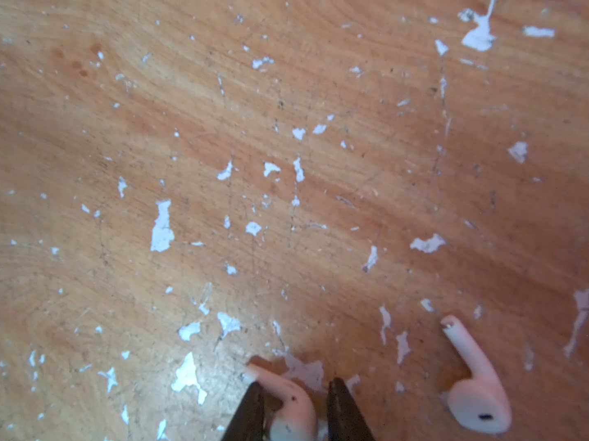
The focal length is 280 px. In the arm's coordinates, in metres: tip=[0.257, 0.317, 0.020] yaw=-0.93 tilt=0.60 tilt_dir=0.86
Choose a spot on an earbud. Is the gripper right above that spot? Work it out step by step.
Earbud: pixel (293, 426)
Where the gripper would land: (293, 394)
Offset right in the picture ≈ 0.000 m
Offset up in the picture ≈ -0.008 m
Picture right, in the arm's axes = (cos(yaw), sin(yaw)) = (cos(-0.93), sin(-0.93)) = (0.598, -0.802)
Picture up, in the arm's axes = (-sin(yaw), cos(yaw)) = (0.802, 0.598)
Move = offset right * picture right + offset up * picture up = 0.000 * (0.598, -0.802) + (-0.008) * (0.802, 0.598) = (-0.006, -0.005) m
Target = tip + move = (0.257, 0.317) + (-0.006, -0.005) = (0.251, 0.312) m
Distance to move = sqrt((-0.006)^2 + (-0.005)^2) = 0.008 m
Lined up (within 0.02 m)? 0.008 < 0.02, so yes
